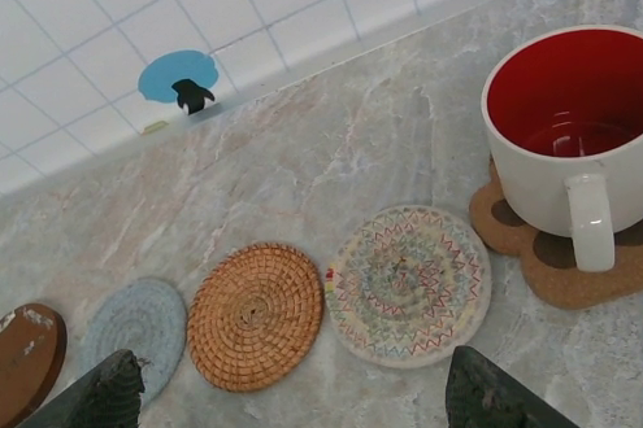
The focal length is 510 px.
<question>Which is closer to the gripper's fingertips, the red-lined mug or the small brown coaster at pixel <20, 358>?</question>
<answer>the red-lined mug</answer>
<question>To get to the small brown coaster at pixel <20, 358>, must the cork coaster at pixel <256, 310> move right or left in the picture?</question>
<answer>left</answer>
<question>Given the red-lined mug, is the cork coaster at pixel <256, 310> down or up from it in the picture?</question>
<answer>down</answer>
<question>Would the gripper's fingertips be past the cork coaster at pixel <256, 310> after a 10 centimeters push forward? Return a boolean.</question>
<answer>false</answer>
